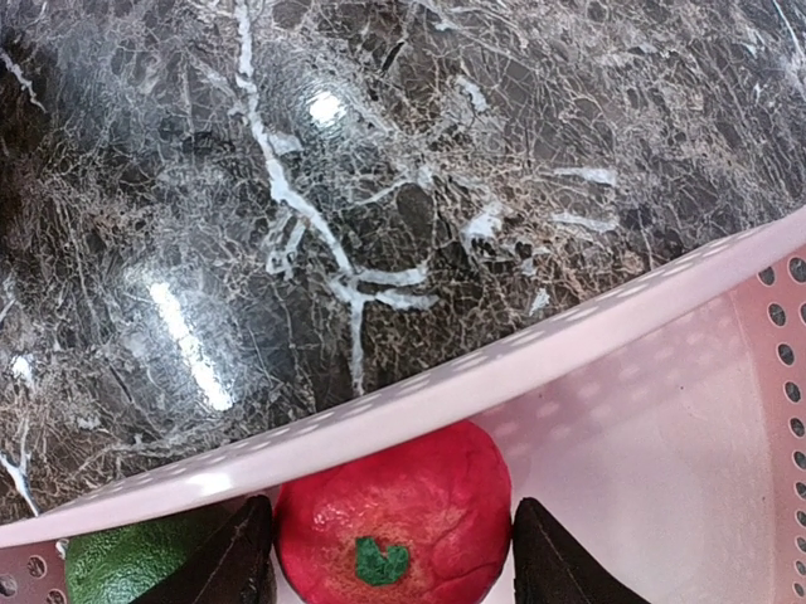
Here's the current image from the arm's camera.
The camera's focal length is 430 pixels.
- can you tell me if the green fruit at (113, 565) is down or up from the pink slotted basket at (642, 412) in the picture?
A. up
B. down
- B.
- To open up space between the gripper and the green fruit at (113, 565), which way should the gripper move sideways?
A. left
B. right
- B.
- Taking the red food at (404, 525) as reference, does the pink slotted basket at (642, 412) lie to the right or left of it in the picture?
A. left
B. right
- B.
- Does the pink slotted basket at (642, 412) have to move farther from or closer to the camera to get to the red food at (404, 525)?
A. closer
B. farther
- A.
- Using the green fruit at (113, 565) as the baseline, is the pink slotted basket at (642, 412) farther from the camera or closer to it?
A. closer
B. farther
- B.
